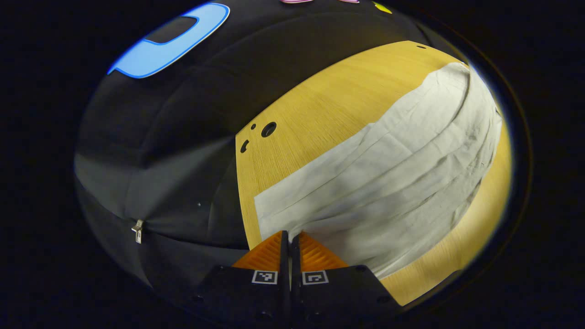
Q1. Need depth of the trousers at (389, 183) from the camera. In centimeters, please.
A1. 13.9

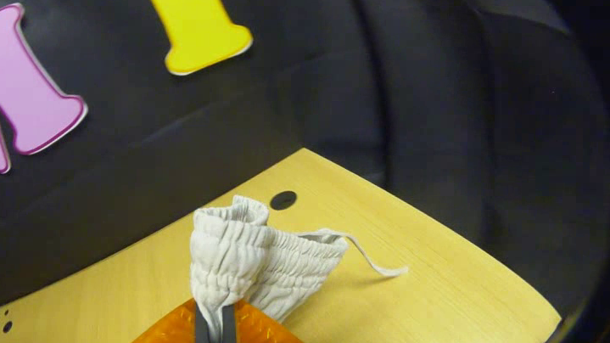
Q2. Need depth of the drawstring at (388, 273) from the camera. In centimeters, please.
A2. 30.5

